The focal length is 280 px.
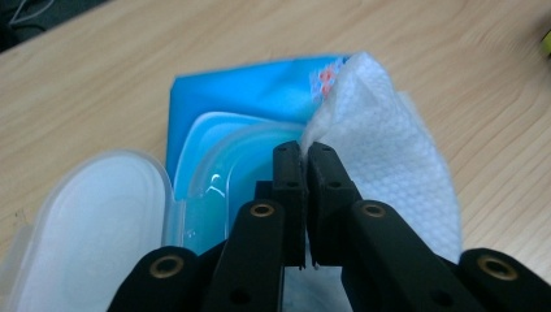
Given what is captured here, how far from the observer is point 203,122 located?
0.134 m

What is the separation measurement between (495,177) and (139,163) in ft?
0.788

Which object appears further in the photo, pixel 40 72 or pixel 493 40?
pixel 40 72

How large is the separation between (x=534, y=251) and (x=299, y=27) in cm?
23.4

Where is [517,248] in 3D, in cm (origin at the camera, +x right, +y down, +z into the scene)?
(13.6, 5.2, 15.7)

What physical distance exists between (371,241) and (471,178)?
157 mm

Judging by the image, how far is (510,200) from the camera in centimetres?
16.9

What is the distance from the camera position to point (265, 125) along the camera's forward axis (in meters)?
0.132

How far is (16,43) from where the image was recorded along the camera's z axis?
1.207m

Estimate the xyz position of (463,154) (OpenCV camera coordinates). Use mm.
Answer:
(125, -2, 186)

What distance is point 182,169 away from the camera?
0.125 meters

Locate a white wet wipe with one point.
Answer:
(382, 161)

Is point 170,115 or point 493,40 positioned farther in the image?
point 493,40

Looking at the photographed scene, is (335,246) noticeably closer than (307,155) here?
Yes

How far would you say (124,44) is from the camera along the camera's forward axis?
272 mm

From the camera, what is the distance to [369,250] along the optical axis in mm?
60

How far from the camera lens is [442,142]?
19.2cm

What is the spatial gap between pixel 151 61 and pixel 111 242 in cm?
16.2
